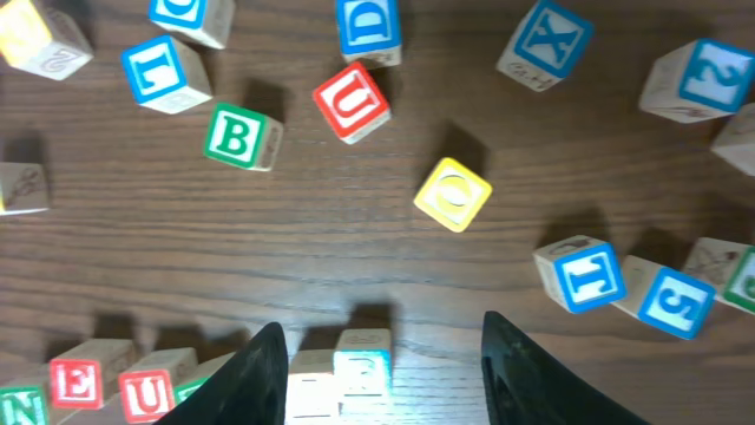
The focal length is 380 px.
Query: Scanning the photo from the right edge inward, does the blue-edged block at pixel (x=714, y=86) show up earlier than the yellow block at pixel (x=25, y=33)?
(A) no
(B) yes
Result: B
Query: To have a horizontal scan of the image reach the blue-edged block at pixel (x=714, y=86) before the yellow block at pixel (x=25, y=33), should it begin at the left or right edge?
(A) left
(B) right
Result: B
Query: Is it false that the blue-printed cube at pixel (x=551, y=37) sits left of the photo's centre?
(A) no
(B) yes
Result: B
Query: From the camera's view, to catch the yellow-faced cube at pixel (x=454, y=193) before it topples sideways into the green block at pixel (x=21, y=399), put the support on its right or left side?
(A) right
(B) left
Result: B
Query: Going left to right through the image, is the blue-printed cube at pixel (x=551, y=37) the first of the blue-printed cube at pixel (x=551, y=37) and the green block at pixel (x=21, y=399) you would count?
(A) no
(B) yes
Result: A
